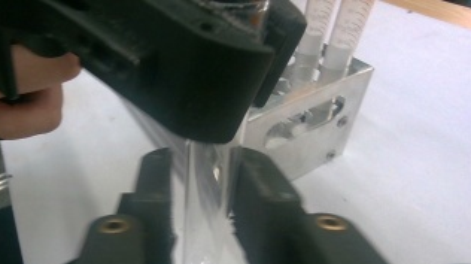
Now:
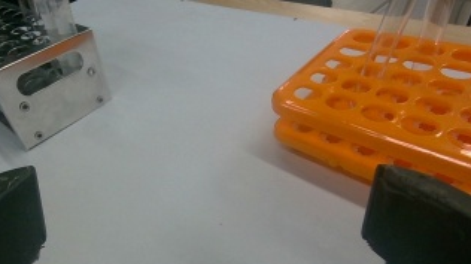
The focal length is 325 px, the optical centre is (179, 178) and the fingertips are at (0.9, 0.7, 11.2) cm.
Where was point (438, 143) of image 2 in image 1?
out of view
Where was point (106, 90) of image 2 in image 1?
[343, 144]
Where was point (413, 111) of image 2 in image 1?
out of view
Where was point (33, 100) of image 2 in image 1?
[271, 153]
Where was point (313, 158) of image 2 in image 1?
out of view
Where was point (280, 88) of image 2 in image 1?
out of view
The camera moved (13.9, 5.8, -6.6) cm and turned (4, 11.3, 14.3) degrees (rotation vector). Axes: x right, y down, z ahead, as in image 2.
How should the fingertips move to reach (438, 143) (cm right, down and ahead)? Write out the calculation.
In image 1: out of view, so can't triangulate
Depth by eye ≈ 16.8 cm
Right of the camera = (x - centre x) · depth / focal length = (438 - 179) · 16.8 / 325 = 13.4 cm
Down from the camera = (y - centre y) · depth / focal length = (143 - 178) · 16.8 / 325 = -1.8 cm
Offset = (right, down, depth) - fingertips = (13.4, -1.8, 16.8) - (0.9, 0.7, 11.2) = (12.5, -2.5, 5.6) cm
Would the fingertips close on that exact spot? no
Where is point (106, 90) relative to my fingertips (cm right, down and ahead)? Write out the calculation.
In image 1: (343, 144)
Lens distortion: small
With the camera's turn undone = (343, 144) rotated by (-4, -11.3, -14.3) degrees = (259, 140)
Shift in x = 259 - 106 = 153 px
Pixels from centre = 259 - 179 = 80 px
Depth = (focal length · move right - pixels from centre · move ahead) / shift = (325 · 13.9 - 80 · (-6.6)) / 153 = (4517.5 - (-528)) / 153 = 5045.5 / 153 = 33.0 cm
Right of the camera = (x - centre x) · depth / focal length = (106 - 179) · 33.0 / 325 = -7.4 cm
Down from the camera = (y - centre y) · depth / focal length = (90 - 178) · 33.0 / 325 = -8.9 cm
Offset = (right, down, depth) - fingertips = (-7.4, -8.9, 33.0) - (0.9, 0.7, 11.2) = (-8.3, -9.6, 21.8) cm
Would the fingertips close on that exact spot? no
